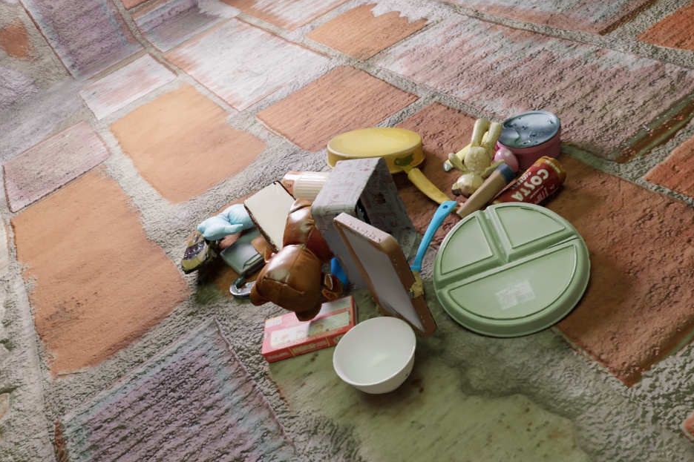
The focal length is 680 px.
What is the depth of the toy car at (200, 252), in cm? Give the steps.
Edge pixels: (202, 233), (185, 273)
Physical size ~ 8.5 cm
Size in the image = sqrt((202 - 185)**2 + (273 - 233)**2) = 43 px
Distance = focal length * physical size / size in the image = 680 * 8.5 / 43 = 134.4 cm
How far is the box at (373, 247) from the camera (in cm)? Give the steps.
Edge pixels: (344, 160), (422, 336)
Physical size ~ 27.9 cm
Size in the image = sqrt((422 - 344)**2 + (336 - 160)**2) = 193 px
Distance = focal length * physical size / size in the image = 680 * 27.9 / 193 = 98.3 cm
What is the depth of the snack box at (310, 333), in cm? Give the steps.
Edge pixels: (261, 343), (356, 316)
Physical size ~ 15.5 cm
Size in the image = sqrt((356 - 261)**2 + (343 - 316)**2) = 99 px
Distance = focal length * physical size / size in the image = 680 * 15.5 / 99 = 106.5 cm
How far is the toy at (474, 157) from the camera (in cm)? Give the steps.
Edge pixels: (502, 125), (451, 188)
Physical size ~ 14.3 cm
Size in the image = sqrt((502 - 451)**2 + (188 - 125)**2) = 81 px
Distance = focal length * physical size / size in the image = 680 * 14.3 / 81 = 120.0 cm
